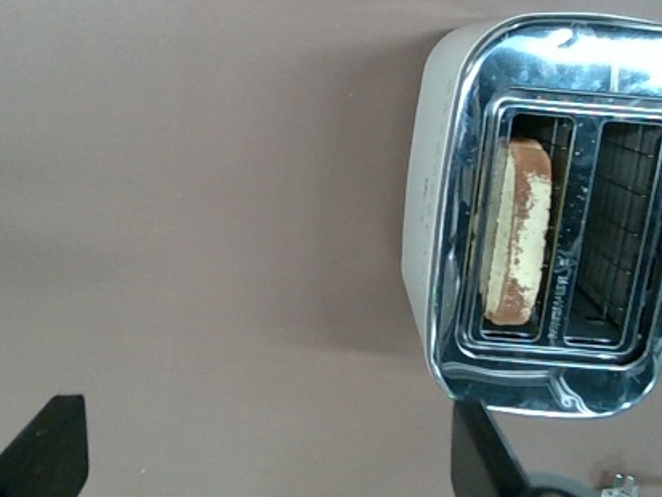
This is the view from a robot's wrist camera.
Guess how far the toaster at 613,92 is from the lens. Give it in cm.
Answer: ~34.5 cm
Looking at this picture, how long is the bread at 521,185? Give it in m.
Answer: ~0.103 m
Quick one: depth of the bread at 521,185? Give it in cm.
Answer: ~32.4 cm
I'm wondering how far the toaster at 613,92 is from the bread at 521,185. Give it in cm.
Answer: ~8.1 cm
